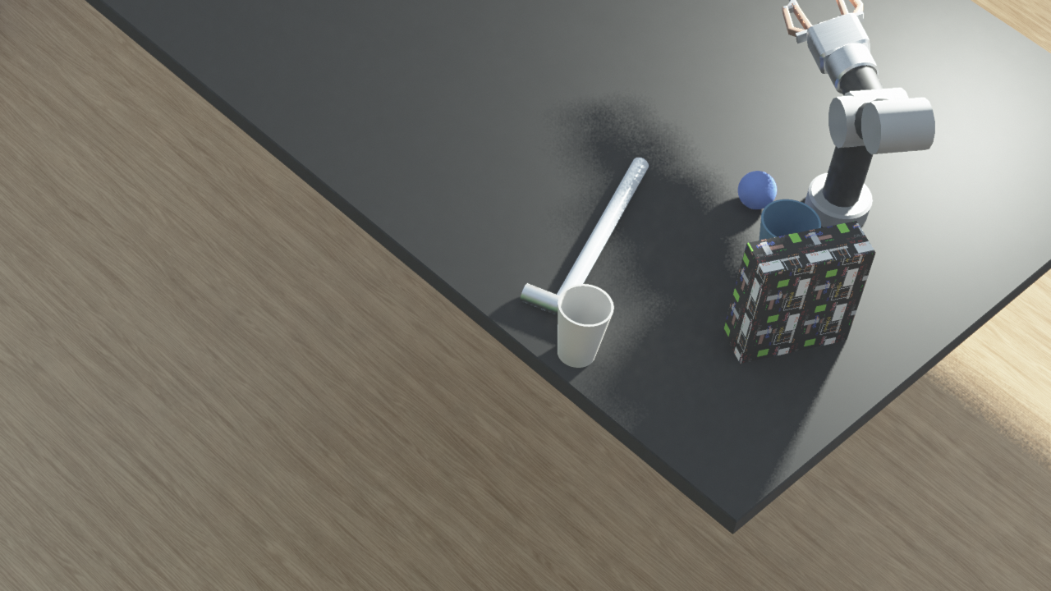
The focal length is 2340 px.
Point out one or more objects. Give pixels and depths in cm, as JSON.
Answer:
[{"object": "ball", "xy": [757, 190], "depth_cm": 339.7}, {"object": "box", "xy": [798, 291], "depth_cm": 315.5}]

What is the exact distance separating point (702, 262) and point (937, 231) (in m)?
0.369

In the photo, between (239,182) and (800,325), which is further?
(239,182)

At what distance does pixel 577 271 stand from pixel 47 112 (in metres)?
1.745

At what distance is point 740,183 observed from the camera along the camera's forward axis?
341.8 centimetres

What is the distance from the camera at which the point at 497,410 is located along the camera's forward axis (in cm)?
428.0

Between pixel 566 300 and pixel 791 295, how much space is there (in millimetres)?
305

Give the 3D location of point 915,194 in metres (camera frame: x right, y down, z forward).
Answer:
(0.584, -0.150, 3.497)

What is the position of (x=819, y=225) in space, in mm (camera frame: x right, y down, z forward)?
(413, -99, 3282)

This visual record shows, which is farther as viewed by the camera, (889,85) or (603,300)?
(889,85)

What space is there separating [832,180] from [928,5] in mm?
546

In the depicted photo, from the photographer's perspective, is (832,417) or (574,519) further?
(574,519)

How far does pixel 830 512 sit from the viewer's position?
165.79 inches

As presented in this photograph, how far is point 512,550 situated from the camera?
4.078m

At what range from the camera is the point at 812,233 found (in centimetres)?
316.0

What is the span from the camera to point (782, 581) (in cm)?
409.9

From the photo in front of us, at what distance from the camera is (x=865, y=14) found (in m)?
3.758

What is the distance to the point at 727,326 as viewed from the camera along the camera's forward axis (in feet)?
10.679
